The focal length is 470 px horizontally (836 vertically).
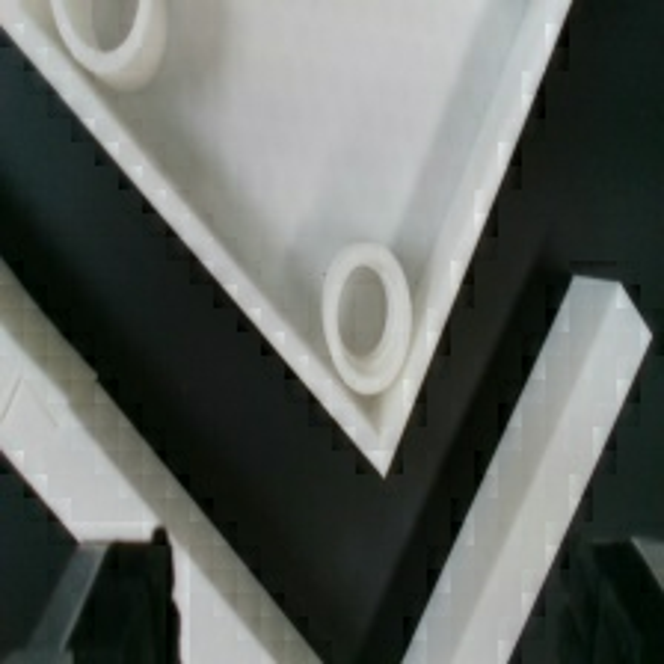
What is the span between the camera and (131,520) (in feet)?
0.56

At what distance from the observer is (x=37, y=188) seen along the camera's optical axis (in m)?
0.18

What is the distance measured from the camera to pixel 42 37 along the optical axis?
158 millimetres

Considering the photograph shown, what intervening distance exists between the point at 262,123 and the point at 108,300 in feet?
0.24

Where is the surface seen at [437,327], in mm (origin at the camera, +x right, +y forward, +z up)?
(38, 179, 0)

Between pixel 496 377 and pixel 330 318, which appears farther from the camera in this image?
pixel 496 377

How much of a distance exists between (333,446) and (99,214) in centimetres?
11.0

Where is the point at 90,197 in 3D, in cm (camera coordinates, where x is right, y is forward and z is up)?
(-9.8, 18.7, 2.9)

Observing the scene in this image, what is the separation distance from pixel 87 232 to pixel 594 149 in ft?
0.72

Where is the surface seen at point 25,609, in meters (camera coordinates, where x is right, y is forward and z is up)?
(-0.130, 0.195, -0.066)

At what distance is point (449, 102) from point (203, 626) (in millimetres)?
160

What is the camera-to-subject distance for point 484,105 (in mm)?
204

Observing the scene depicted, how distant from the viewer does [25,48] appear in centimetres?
15.9

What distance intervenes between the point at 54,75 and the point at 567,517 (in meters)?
0.21

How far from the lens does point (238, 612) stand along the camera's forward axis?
0.19 metres

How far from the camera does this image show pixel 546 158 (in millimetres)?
212

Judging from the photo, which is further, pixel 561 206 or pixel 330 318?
pixel 561 206

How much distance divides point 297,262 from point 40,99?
0.11 meters

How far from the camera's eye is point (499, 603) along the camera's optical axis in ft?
0.63

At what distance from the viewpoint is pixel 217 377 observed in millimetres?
198
